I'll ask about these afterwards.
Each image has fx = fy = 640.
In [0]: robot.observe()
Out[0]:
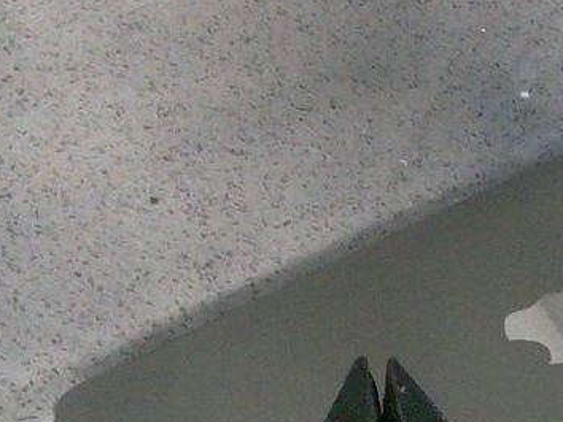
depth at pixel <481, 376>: 24.8 cm
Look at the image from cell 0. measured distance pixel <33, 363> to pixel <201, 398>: 6.6 cm
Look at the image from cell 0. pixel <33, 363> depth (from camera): 24.4 cm
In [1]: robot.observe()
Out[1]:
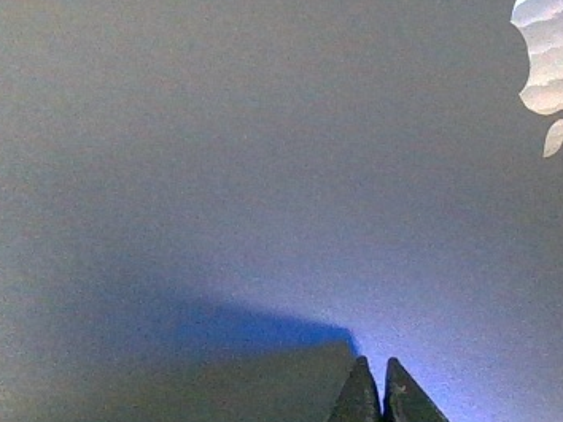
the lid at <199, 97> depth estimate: 9.4 cm
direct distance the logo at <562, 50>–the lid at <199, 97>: 8.2 cm
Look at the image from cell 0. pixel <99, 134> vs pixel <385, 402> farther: Pixel <99, 134>
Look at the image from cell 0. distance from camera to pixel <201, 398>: 23.9 cm
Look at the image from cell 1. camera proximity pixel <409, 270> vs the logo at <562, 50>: Pixel <409, 270>
